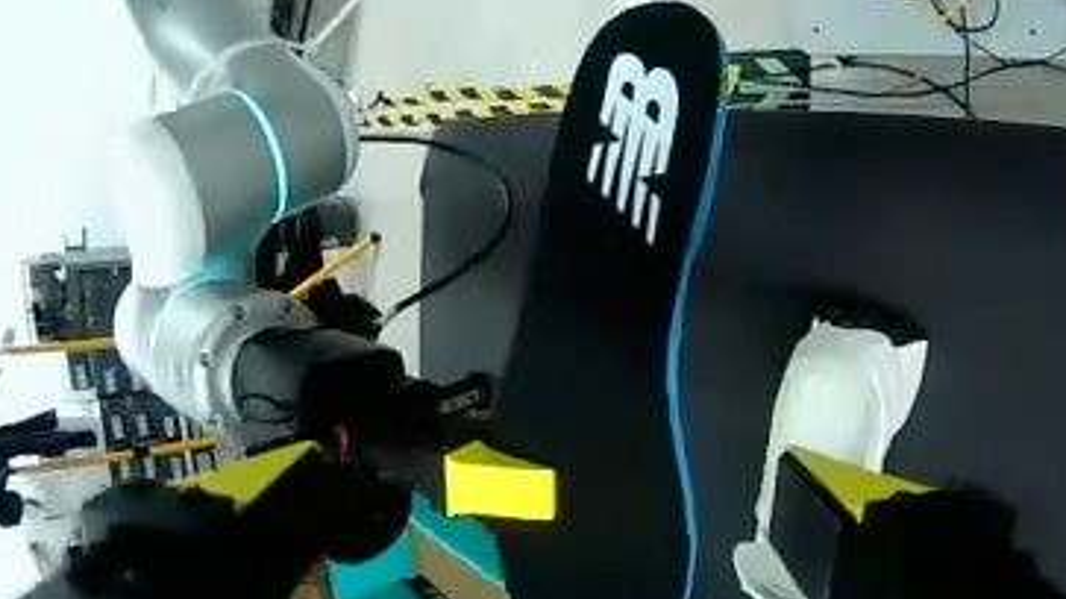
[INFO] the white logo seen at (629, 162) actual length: 4.8cm.
